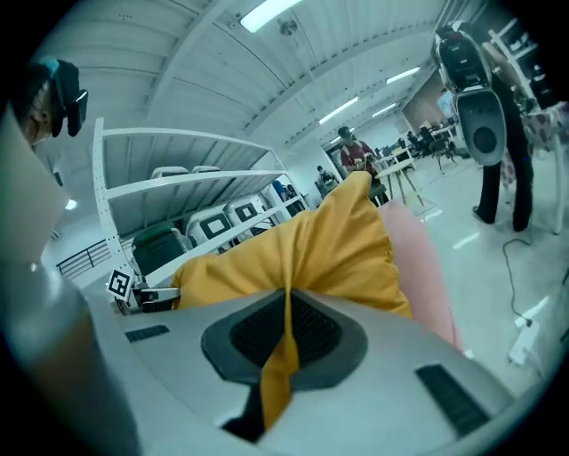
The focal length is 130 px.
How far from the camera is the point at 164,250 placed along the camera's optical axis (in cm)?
55.6

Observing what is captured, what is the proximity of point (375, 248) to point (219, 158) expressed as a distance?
1673 mm

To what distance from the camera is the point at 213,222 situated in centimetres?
90.4

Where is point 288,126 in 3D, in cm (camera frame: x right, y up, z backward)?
(-1.9, 267.6, -317.2)

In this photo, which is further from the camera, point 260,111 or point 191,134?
point 260,111

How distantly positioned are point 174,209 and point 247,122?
2.380 m

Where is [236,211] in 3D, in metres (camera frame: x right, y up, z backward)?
(-0.457, 0.123, -1.126)

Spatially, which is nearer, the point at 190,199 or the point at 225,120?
the point at 190,199

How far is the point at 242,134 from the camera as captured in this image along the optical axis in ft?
7.991

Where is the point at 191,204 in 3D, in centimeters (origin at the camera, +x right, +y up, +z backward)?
(-85.6, 18.5, -102.1)

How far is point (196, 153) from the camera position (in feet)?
3.362

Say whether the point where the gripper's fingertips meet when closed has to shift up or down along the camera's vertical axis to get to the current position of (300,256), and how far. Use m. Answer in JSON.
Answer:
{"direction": "up", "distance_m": 0.024}

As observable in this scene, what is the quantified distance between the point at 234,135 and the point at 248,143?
137.2 centimetres

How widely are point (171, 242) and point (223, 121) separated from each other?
238.3 centimetres

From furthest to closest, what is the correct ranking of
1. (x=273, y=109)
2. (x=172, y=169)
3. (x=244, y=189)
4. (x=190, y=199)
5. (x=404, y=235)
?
1. (x=273, y=109)
2. (x=244, y=189)
3. (x=190, y=199)
4. (x=172, y=169)
5. (x=404, y=235)

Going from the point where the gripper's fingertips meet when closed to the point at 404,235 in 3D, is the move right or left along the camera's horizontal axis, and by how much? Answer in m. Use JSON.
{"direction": "right", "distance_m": 0.194}

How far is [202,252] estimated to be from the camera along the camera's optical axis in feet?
1.910

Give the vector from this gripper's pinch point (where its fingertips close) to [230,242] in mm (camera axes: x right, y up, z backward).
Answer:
(-667, -145, -1363)

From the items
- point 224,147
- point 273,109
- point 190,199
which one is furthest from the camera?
point 273,109

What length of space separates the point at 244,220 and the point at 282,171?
100.1cm

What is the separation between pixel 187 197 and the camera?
86.1 cm

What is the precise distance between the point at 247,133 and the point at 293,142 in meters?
1.973

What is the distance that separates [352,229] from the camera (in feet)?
0.400

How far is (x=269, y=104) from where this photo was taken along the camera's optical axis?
2029mm

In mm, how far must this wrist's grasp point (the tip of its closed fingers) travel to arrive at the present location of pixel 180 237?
818

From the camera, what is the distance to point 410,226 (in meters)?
0.180

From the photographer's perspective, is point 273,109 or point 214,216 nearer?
point 214,216
